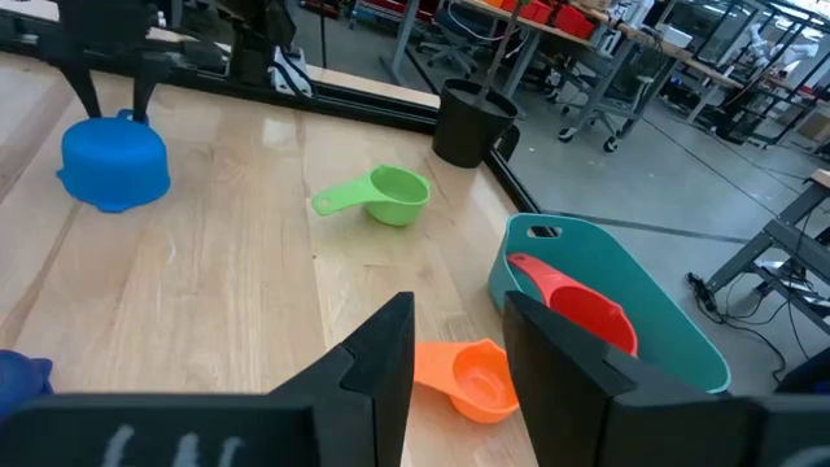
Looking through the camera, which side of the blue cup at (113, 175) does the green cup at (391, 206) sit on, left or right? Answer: Right
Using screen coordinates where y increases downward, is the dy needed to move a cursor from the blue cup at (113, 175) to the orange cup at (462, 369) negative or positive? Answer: Positive
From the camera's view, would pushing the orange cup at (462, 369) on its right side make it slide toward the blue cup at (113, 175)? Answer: Yes
